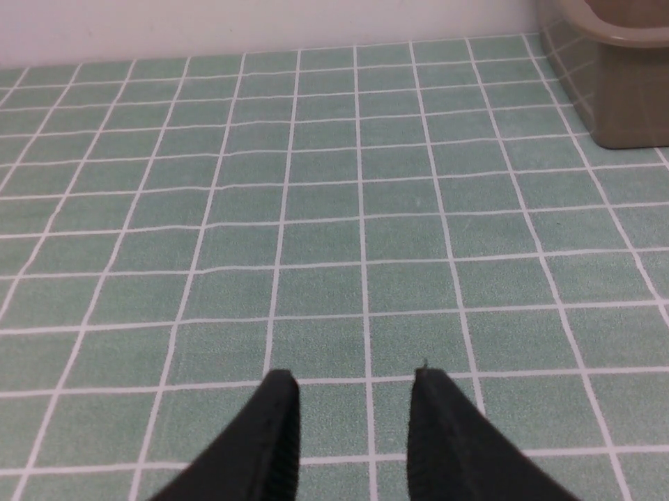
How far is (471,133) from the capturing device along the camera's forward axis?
42.2 centimetres

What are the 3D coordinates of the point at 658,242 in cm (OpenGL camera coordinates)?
(17.1, 0.4, -33.2)

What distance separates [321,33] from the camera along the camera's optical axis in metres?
0.542

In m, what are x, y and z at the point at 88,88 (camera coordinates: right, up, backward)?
(-0.197, 0.130, -0.510)

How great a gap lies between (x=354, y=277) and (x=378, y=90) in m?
0.204

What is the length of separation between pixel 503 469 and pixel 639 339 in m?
0.235

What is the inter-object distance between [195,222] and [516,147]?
0.208m

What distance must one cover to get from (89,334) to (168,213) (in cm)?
9.6

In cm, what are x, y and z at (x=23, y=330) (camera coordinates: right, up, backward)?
(-15.4, -4.0, -31.4)

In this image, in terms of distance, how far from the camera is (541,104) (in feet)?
1.474

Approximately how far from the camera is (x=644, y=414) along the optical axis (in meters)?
0.254

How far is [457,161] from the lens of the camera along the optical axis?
39.8cm

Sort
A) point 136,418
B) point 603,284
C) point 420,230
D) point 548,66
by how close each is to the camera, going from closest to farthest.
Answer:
point 136,418 → point 603,284 → point 420,230 → point 548,66

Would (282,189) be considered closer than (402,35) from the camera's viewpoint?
Yes

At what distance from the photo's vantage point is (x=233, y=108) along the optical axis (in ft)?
1.544

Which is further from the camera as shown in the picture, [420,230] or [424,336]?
[420,230]

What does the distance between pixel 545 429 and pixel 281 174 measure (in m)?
0.226

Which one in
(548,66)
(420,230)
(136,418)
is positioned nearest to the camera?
(136,418)

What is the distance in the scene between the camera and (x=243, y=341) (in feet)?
0.988

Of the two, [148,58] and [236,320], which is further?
[148,58]

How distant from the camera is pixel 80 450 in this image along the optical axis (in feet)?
0.860

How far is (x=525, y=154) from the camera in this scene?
39.9 cm

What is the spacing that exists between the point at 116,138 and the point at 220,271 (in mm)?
170
